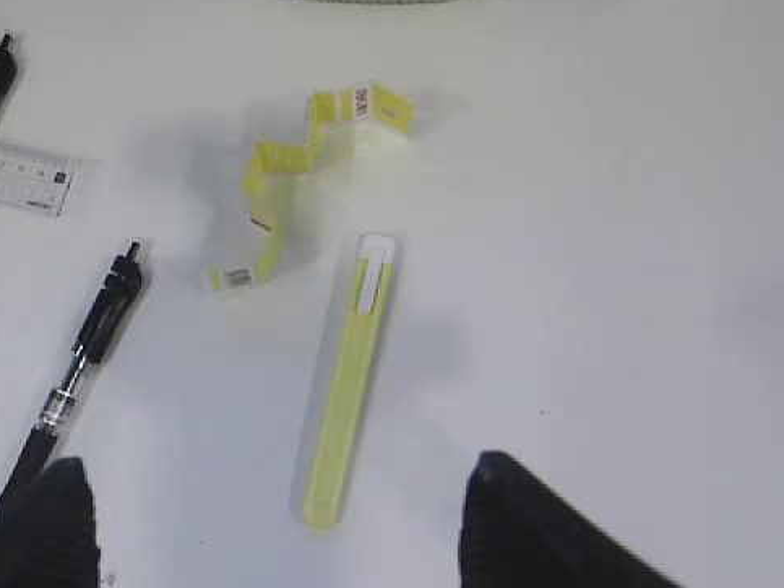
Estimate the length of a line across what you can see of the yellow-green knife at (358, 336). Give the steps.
True size ~ 12.7 cm
Endpoints: (318, 526), (381, 235)
Size in pixels = sqrt((381 - 318)**2 + (526 - 235)**2) = 298 px
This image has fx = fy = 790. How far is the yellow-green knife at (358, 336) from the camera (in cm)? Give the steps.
Depth = focal length * true size / size in pixels = 790 * 12.7 / 298 = 33.7 cm
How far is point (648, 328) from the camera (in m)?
0.34
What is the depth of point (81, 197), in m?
0.38
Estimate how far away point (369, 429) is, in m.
0.34
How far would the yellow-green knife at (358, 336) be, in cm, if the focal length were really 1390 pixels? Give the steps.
Depth = focal length * true size / size in pixels = 1390 * 12.7 / 298 = 59.2 cm
